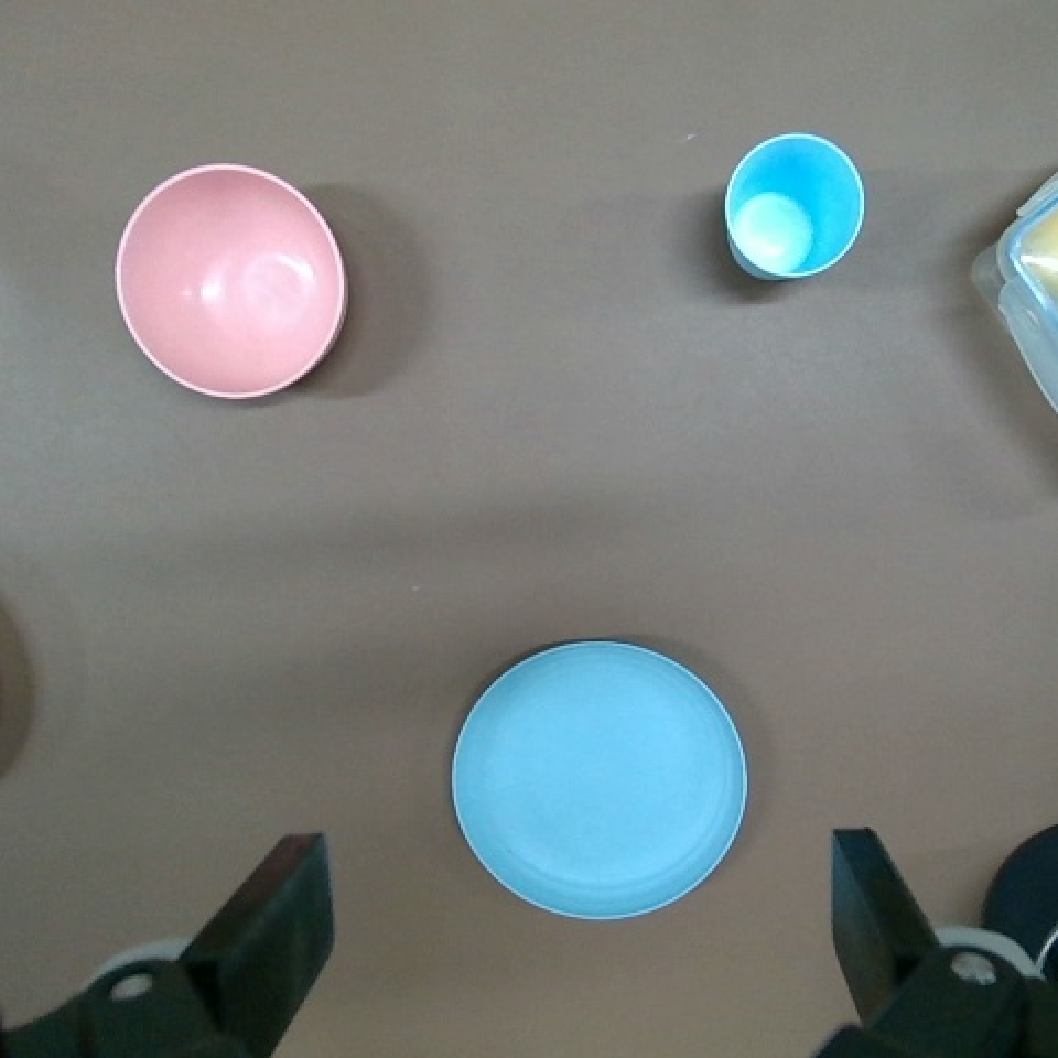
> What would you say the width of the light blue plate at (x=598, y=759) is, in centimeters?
Roughly 20.3 centimeters
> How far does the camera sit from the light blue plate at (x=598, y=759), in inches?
Roughly 23.6 inches
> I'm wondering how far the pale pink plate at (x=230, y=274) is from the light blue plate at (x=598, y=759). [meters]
Roughly 0.405 meters
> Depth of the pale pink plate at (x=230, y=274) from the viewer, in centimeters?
Roughly 54.7 centimeters
